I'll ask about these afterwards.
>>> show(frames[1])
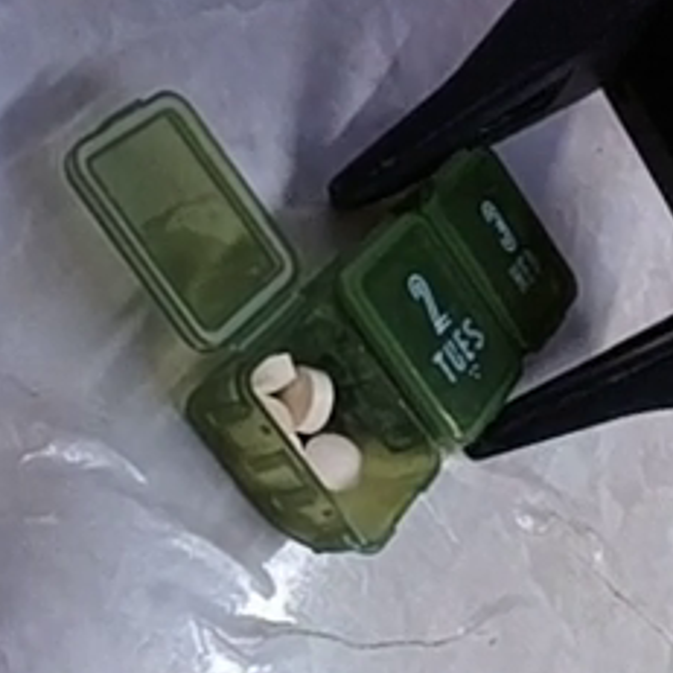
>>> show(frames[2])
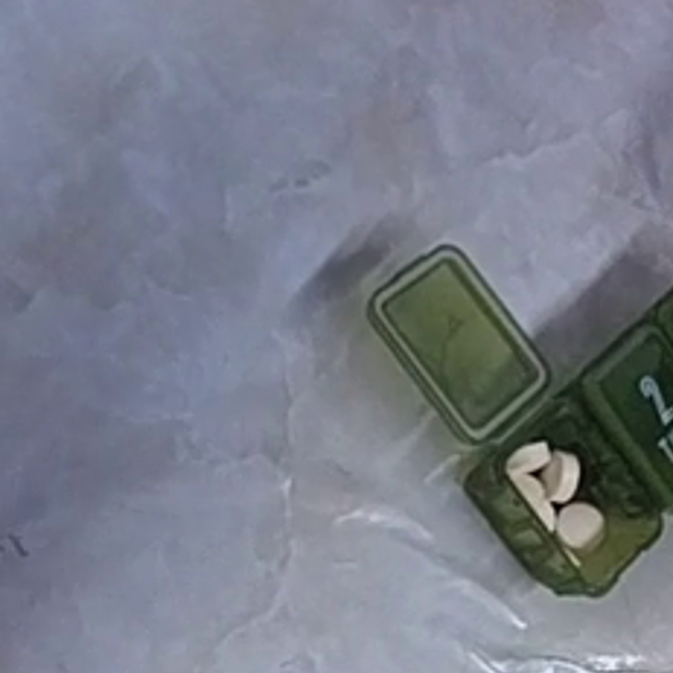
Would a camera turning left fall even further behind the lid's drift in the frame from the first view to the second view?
Yes
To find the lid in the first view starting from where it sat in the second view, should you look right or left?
Left
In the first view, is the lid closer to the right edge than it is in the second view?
No
